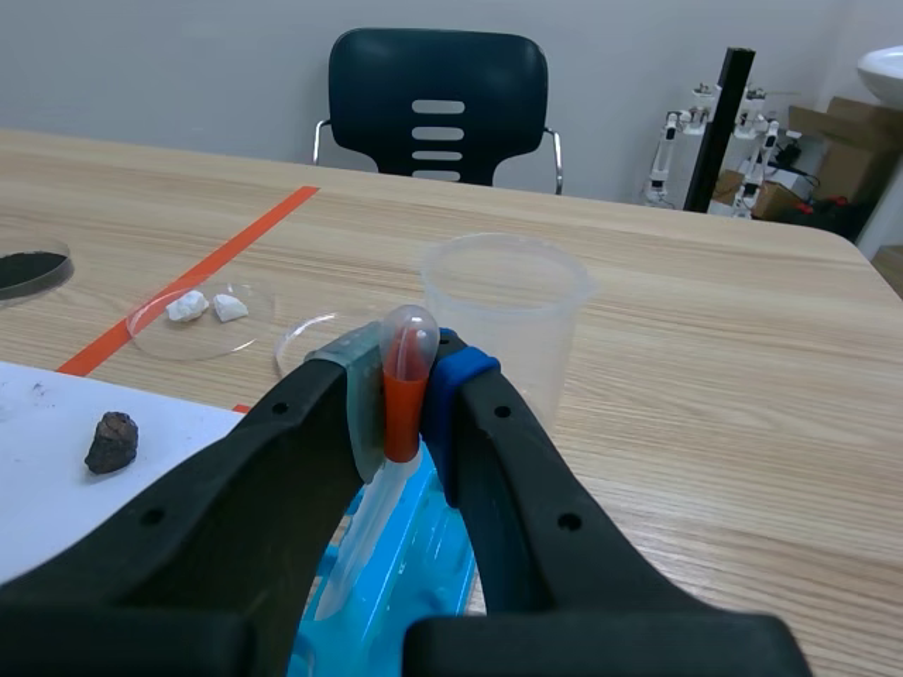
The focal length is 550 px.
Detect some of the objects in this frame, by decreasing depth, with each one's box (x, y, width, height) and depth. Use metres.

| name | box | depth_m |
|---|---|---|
| cardboard box | [789, 97, 114, 108] | 1.936 |
| cardboard box | [713, 171, 88, 49] | 1.913 |
| black chair | [313, 28, 250, 167] | 1.149 |
| clear petri dish | [0, 227, 73, 80] | 0.409 |
| white rock | [213, 295, 35, 28] | 0.365 |
| clear petri dish | [274, 305, 118, 73] | 0.362 |
| clear petri dish | [127, 278, 148, 83] | 0.358 |
| white rock | [166, 291, 43, 31] | 0.358 |
| clear plastic cup | [422, 234, 175, 198] | 0.260 |
| dark brown rock | [85, 412, 53, 62] | 0.256 |

